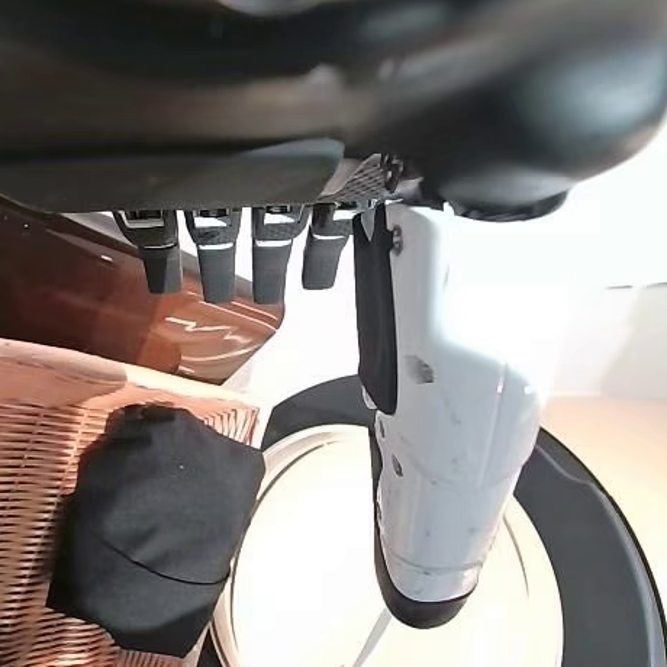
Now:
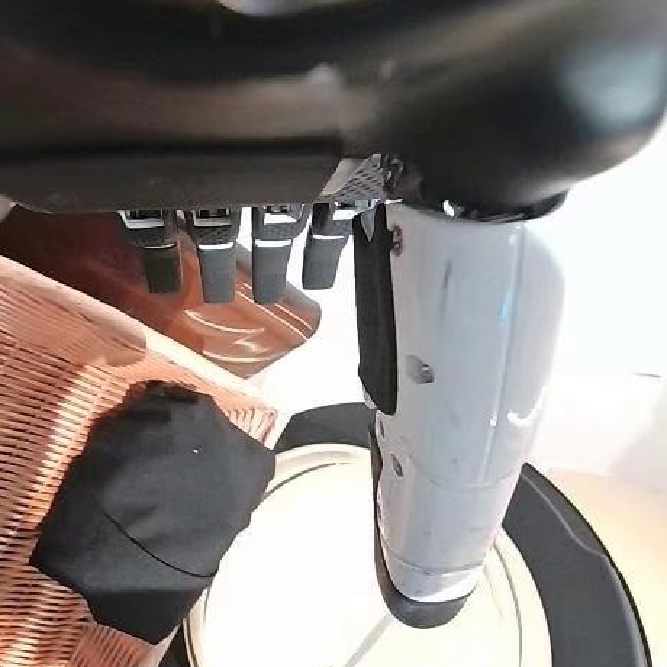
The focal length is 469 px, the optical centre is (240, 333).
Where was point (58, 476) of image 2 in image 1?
[57, 517]
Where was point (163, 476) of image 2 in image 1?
[156, 497]
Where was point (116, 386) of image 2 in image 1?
[95, 418]
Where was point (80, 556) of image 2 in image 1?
[92, 590]
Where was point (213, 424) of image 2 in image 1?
[194, 437]
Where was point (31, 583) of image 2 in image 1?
[55, 623]
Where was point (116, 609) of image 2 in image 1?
[138, 634]
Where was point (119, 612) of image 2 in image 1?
[142, 636]
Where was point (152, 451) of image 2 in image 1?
[141, 476]
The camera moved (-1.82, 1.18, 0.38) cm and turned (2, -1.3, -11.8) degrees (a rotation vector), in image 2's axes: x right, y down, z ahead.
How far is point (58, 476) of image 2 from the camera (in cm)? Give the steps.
Match in image 1: (57, 517)
Lens distortion: small
With the camera's turn undone = (57, 517) rotated by (-2, 1.3, 11.8) degrees = (31, 494)
Shift in x = 31 − 58 = -27 px
Pixels from centre = 31 − 240 = -209 px
Depth = (focal length × move right − pixels from centre × move ahead) ÷ shift = (469 × (-1.82) − (-209) × 0.38) ÷ (-27) = (-853.58 − (-79.42)) ÷ (-27) = -774.16 ÷ (-27) = 28.7 cm
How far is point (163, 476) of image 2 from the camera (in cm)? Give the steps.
Match in image 1: (156, 497)
Lens distortion: small
With the camera's turn undone = (156, 497) rotated by (-2, 1.3, 11.8) degrees = (132, 495)
Shift in x = 132 − 163 = -31 px
Pixels from centre = 132 − 240 = -108 px
Depth = (focal length × move right − pixels from centre × move ahead) ÷ shift = (469 × (-1.82) − (-108) × 0.38) ÷ (-31) = (-853.58 − (-41.04)) ÷ (-31) = -812.54 ÷ (-31) = 26.2 cm
